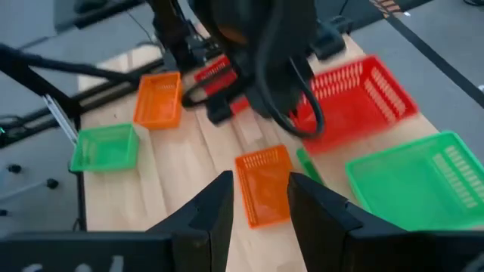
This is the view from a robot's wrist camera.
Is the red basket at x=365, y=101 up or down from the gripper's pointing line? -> down
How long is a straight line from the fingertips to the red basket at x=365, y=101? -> 39.8 cm
